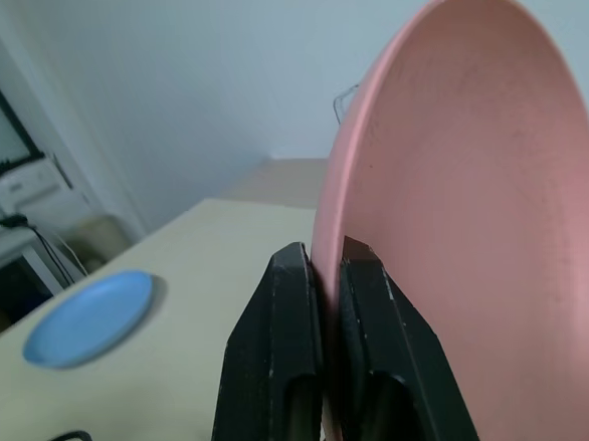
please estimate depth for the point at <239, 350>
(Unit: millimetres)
Measured from the camera, the point at <239, 350> is 64 mm away.
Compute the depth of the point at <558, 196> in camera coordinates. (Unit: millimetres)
The estimated depth of the point at <558, 196> from the camera is 188 mm.
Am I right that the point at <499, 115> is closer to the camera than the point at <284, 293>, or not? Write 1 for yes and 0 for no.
0
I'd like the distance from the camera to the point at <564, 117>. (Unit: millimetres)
The point at <564, 117> has a depth from the camera of 176 mm.
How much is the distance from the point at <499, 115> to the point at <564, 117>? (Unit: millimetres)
The straight-line distance between the point at <499, 115> and the point at <564, 117> is 37 mm.
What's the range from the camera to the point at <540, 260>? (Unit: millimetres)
The camera's distance to the point at <540, 260> comes out to 183 mm.
